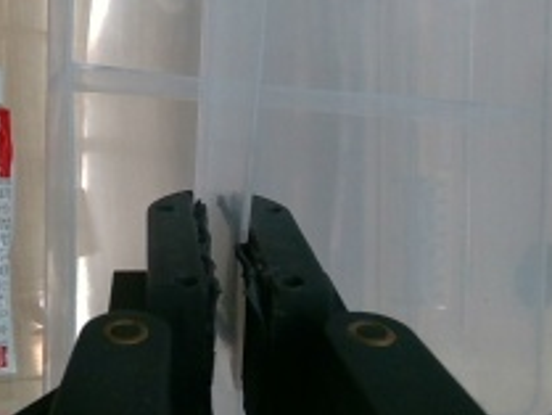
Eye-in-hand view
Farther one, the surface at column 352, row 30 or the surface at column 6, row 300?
The surface at column 6, row 300 is farther.
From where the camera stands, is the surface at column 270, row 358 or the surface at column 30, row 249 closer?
The surface at column 270, row 358, I think.
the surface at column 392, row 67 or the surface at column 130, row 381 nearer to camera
That's the surface at column 130, row 381.
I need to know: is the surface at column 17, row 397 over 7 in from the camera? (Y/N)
Y
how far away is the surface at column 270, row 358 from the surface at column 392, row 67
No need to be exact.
Straight line: 5 in.
